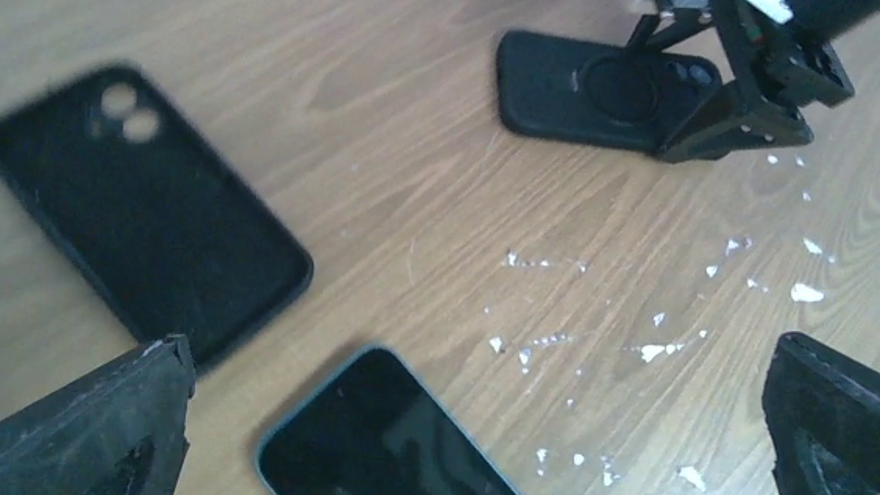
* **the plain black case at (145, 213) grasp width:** 0.077 m
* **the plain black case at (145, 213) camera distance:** 0.275 m
